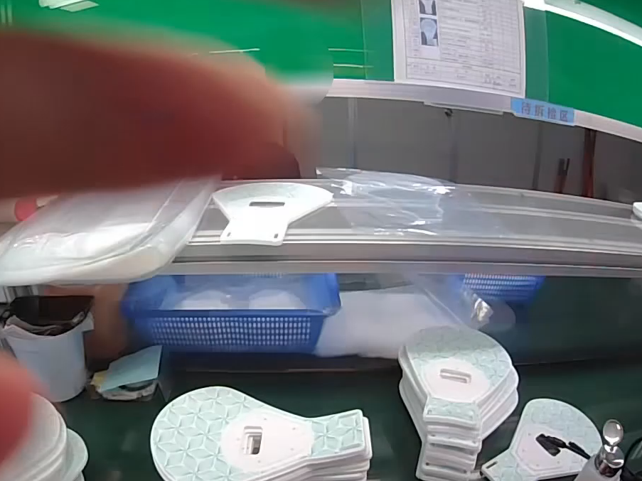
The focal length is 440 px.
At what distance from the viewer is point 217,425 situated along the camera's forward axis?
49.9 centimetres

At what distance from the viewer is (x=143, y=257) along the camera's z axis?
0.41 metres

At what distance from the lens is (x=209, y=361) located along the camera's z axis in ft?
2.42

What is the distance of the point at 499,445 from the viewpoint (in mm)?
581

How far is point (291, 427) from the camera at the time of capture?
0.51m

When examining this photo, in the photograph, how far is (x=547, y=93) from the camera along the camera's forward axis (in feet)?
1.92

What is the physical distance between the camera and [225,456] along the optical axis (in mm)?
456

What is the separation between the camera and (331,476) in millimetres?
463

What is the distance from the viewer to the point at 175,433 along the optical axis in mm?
471

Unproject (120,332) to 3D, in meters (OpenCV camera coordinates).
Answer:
(-0.370, 0.169, 0.740)
